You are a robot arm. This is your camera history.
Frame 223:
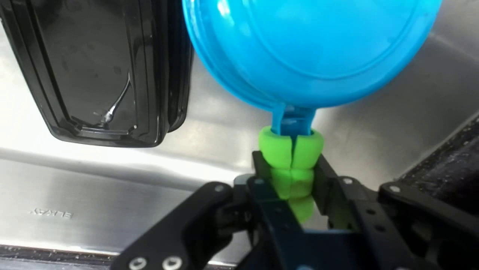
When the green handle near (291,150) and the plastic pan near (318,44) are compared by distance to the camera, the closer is the plastic pan.
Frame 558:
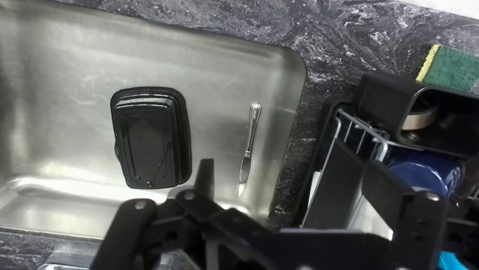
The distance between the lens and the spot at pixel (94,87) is 53.6 centimetres.
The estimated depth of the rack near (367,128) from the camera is 29.5 centimetres.
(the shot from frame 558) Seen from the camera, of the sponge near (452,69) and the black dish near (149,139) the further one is the black dish.
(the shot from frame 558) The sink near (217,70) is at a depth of 53.0 centimetres.
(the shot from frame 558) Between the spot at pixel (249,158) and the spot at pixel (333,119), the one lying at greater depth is the spot at pixel (249,158).
